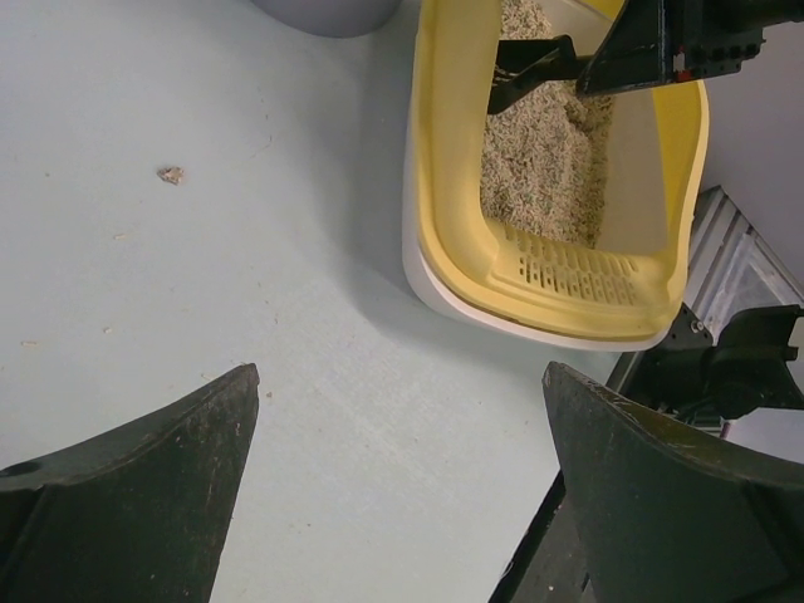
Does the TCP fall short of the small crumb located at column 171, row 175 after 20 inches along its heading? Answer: no
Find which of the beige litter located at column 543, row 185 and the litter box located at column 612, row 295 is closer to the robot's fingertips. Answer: litter box
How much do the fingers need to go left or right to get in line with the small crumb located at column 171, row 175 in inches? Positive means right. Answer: -6.9
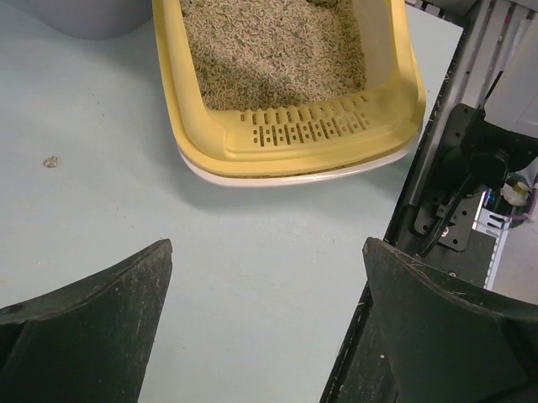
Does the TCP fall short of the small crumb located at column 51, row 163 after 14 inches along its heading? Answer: no
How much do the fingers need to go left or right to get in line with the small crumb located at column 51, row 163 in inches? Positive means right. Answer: -10.7
